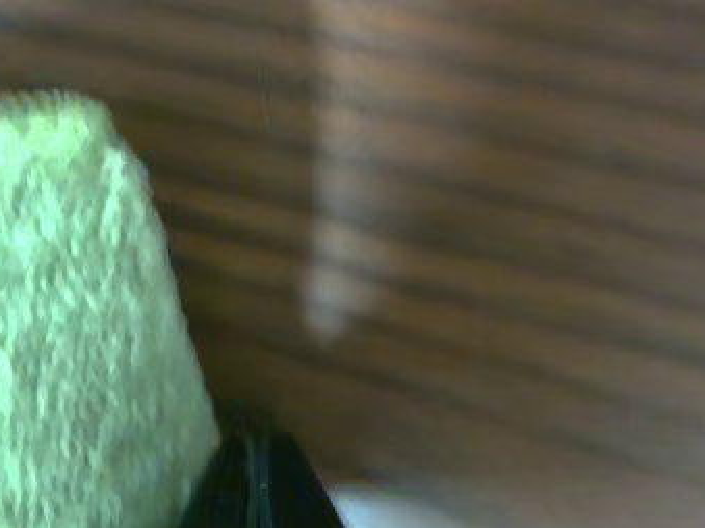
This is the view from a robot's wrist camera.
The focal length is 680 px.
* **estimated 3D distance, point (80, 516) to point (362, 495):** 4 centimetres
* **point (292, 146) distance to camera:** 8 centimetres
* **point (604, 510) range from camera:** 9 centimetres
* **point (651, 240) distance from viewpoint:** 8 centimetres
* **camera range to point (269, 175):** 9 centimetres
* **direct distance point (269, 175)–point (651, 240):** 5 centimetres
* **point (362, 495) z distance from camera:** 10 centimetres
